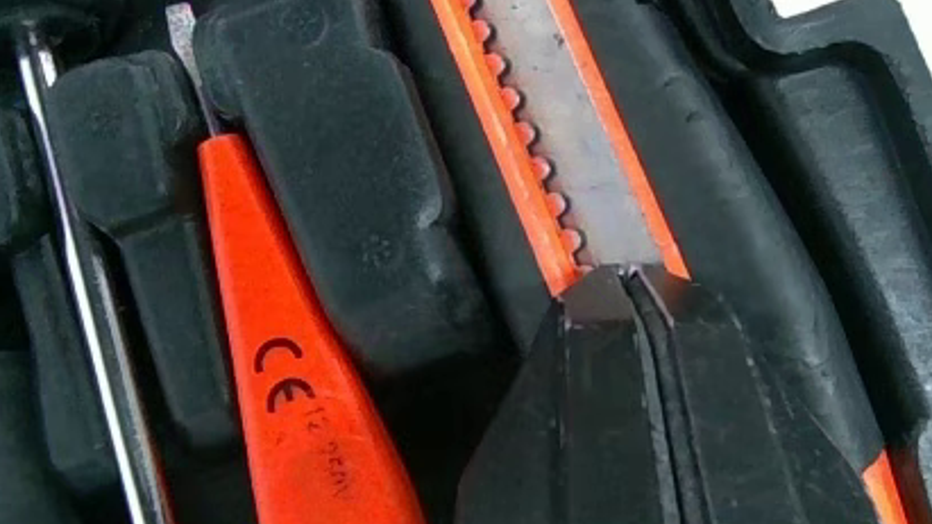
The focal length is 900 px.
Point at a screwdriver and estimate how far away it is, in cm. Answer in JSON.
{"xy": [341, 520], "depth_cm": 9.1}
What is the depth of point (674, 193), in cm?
9.3
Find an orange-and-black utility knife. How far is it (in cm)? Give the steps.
Position in the image: (592, 148)
Endpoints: (481, 253), (726, 119)
Size in the image = sqrt((726 - 481)**2 + (253 - 119)**2) = 279 px
Physical size ~ 3.0 cm
Depth = focal length * physical size / size in the image = 900 * 3.0 / 279 = 9.7 cm
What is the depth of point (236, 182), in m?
0.098
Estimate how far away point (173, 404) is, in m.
0.098
